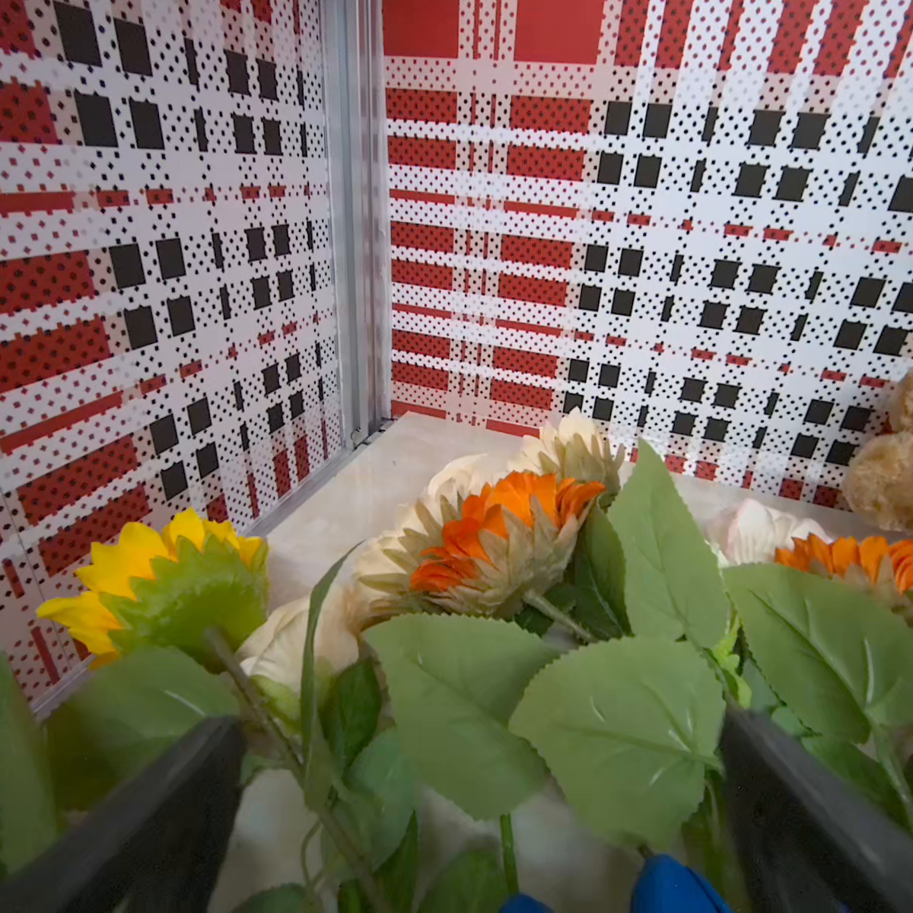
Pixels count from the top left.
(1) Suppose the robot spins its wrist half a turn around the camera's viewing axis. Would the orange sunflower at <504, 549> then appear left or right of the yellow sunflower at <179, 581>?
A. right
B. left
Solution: B. left
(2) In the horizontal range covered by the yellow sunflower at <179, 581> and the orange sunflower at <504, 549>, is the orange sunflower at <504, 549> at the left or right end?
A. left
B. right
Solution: B. right
